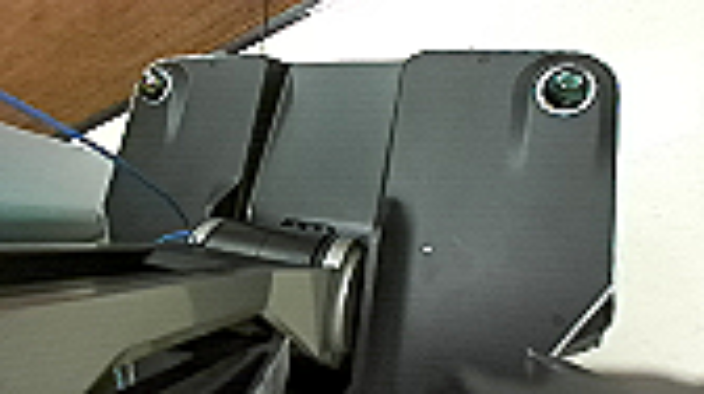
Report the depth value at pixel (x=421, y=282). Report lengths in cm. 40.0 centimetres
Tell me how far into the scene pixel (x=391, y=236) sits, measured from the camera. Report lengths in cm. 41.6 centimetres
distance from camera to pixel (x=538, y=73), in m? 0.416 metres
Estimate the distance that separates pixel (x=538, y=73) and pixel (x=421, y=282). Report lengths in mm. 263 millimetres
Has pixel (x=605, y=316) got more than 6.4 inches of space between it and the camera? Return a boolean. true
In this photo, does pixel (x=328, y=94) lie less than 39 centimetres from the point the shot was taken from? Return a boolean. false
